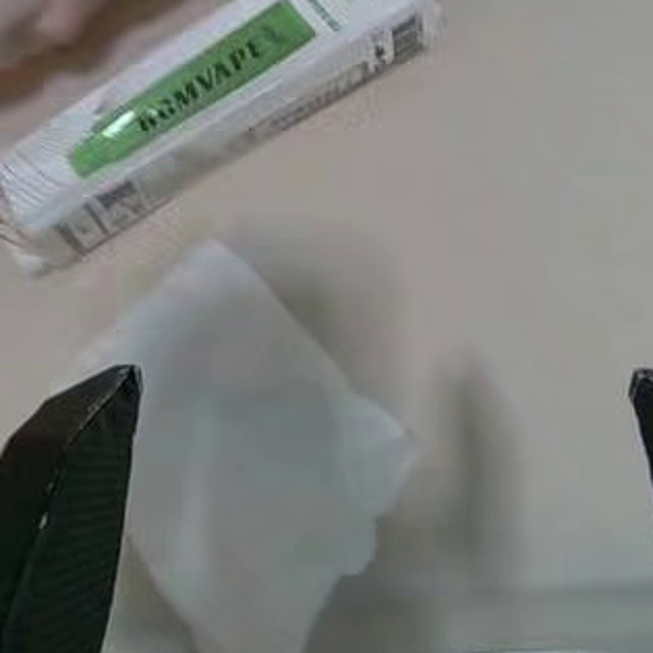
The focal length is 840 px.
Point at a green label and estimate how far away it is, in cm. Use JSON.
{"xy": [222, 92], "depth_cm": 22.7}
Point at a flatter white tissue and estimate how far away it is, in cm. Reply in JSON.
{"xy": [243, 461], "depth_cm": 20.9}
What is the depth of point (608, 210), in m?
0.23
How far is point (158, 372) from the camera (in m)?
0.22
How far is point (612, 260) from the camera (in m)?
0.22
